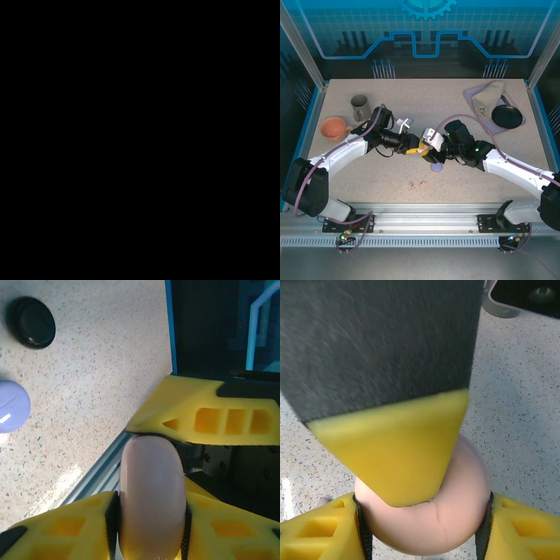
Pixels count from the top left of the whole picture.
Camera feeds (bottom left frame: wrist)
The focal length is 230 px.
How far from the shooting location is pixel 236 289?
0.56m

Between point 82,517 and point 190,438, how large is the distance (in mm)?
48

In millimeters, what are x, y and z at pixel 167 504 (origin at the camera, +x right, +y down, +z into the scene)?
(8, 25, 66)

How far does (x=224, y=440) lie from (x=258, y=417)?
18 mm

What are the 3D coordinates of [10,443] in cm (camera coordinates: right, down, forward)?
(-13.0, 2.4, 23.0)

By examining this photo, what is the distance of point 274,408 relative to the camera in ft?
0.29

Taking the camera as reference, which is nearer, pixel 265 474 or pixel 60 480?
pixel 265 474

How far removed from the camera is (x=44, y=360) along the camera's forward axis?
257 mm

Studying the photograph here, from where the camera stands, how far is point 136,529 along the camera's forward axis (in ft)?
0.21

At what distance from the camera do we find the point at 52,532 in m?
0.06

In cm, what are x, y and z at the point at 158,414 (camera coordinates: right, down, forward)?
(0.7, -0.2, 8.9)

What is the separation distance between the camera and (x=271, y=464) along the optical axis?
0.12 meters

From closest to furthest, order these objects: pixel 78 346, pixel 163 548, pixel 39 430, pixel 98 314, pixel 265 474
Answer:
pixel 163 548 < pixel 265 474 < pixel 39 430 < pixel 78 346 < pixel 98 314

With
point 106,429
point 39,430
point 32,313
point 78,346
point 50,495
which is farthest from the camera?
point 106,429

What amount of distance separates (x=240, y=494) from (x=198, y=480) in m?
0.03

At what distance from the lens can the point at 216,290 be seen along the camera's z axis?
57.5 cm

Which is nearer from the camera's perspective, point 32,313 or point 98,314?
point 32,313

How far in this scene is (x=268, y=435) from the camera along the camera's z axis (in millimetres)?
92

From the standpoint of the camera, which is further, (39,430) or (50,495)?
(50,495)

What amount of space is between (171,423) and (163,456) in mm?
19

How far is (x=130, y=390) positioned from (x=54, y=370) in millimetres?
195

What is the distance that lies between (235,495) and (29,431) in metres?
0.21

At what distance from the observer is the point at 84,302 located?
1.001 feet
